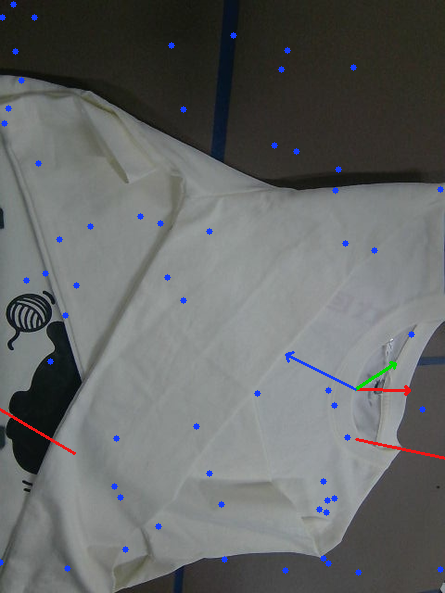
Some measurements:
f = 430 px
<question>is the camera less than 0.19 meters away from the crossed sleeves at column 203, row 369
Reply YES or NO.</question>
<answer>NO</answer>
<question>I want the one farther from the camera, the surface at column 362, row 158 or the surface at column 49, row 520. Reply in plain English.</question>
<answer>For the surface at column 362, row 158 versus the surface at column 49, row 520, the deeper object is the surface at column 49, row 520.</answer>
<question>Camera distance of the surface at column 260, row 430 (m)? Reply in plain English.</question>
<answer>Relative to the camera, the surface at column 260, row 430 sits at a depth of 0.43 meters.</answer>
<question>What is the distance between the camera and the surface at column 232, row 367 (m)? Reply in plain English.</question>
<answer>Seen from the camera, the surface at column 232, row 367 lies at a depth of 0.39 meters.</answer>
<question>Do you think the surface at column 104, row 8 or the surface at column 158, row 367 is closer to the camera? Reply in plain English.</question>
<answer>Of the surface at column 104, row 8 and the surface at column 158, row 367, the shallower in depth is the surface at column 104, row 8.</answer>
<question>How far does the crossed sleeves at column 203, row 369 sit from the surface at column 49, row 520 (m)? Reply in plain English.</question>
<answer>Taking depth into account, the surface at column 49, row 520 and the crossed sleeves at column 203, row 369 are 0.20 meters apart.</answer>
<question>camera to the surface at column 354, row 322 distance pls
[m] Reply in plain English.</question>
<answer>Measured from the camera, the surface at column 354, row 322 is 0.40 meters away.</answer>
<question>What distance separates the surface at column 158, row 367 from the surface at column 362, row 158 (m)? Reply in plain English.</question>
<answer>Going straight from the surface at column 158, row 367 to the surface at column 362, row 158 covers 0.24 meters.</answer>
